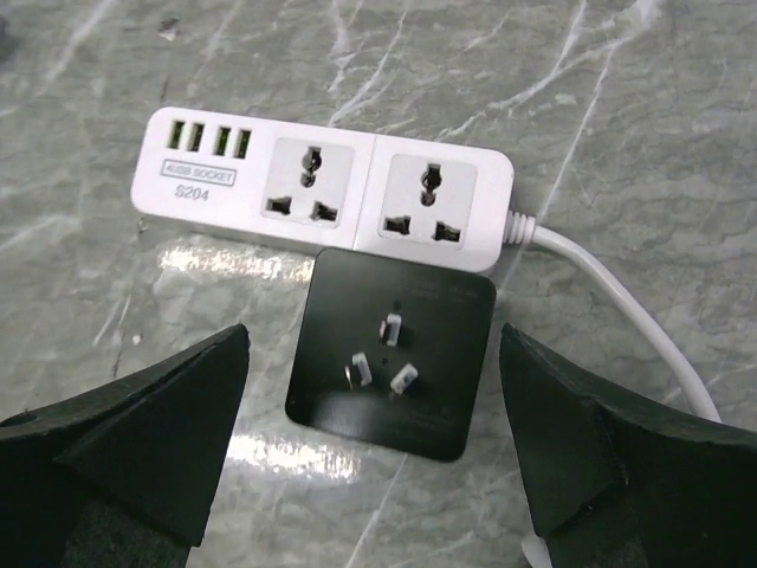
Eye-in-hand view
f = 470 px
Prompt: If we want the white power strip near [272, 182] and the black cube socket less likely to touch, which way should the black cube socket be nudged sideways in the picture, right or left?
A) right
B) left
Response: A)

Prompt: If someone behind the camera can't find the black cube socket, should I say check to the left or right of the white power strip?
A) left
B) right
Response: B)

